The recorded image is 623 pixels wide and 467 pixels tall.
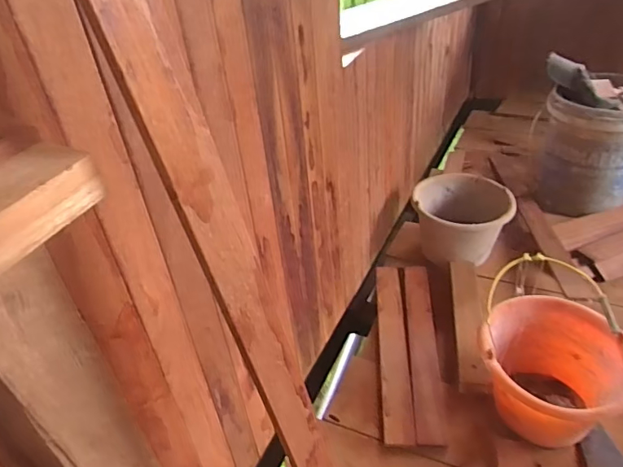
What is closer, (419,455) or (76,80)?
(76,80)

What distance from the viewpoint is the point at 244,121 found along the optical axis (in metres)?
0.730

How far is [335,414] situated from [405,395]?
163 millimetres

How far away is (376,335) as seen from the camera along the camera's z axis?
51.14 inches

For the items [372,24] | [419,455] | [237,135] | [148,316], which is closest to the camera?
[148,316]

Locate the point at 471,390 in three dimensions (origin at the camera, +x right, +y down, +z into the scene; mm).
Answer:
(355, 349, 1103)

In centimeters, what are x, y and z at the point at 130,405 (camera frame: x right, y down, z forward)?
(-22.7, 21.6, 61.3)

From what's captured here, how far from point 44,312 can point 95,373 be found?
0.361ft

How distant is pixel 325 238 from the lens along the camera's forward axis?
3.666 ft

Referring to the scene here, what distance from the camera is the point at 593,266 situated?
143.6 centimetres

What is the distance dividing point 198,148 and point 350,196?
82.1 centimetres

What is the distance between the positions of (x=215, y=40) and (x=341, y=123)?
467 mm

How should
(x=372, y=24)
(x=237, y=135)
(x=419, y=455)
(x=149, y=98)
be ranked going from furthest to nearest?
(x=372, y=24)
(x=419, y=455)
(x=237, y=135)
(x=149, y=98)

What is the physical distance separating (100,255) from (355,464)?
0.727m

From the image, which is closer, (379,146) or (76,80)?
(76,80)

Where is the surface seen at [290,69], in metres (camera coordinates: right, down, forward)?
(-0.035, -0.270, 0.822)

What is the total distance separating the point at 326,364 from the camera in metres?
1.552

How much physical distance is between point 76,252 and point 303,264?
583 mm

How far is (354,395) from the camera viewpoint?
113.0 centimetres

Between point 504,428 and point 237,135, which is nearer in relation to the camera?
point 237,135

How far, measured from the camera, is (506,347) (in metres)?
1.148

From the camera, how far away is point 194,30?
0.594m

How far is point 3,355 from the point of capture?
17.27 inches
